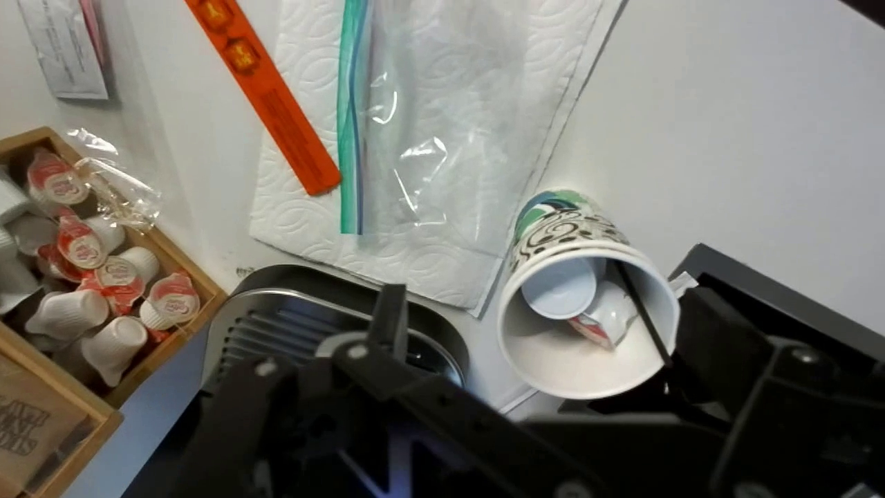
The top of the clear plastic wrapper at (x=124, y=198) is 2.1 cm above the countertop.
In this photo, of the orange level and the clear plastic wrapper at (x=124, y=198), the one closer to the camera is the orange level.
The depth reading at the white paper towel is 29.6 cm.
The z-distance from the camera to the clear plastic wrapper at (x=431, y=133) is 32.7 cm.
